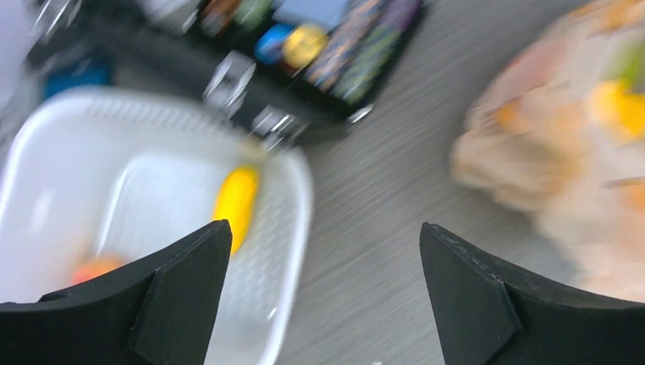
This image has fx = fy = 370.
depth of point (149,138) -> Approximately 502 millimeters.
How far is point (56,102) from me, looking through this camera? -> Approximately 411 millimeters.
Guess how far point (56,316) is from the lens. -> Approximately 55 millimeters.
Is the separation between point (355,226) and the camera under 900 millimeters? -> Yes.
How far is point (438,190) from me, looking through this camera? -> Approximately 474 millimeters.
I want to know how far point (149,138) is from point (43,55). -> Approximately 215 millimeters.
Of the two, point (43,55) and point (471,299), which is closest to the camera? -> Point (471,299).
